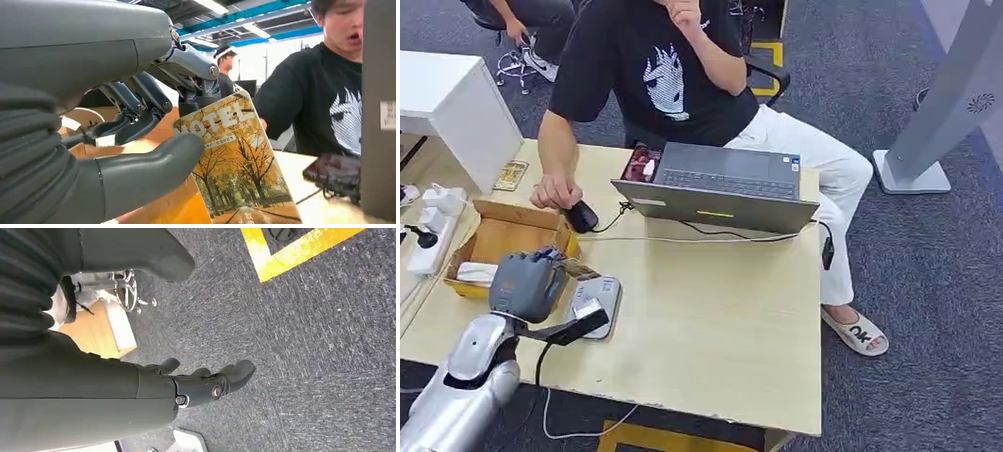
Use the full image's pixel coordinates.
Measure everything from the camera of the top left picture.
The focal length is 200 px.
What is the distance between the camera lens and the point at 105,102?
0.944 m
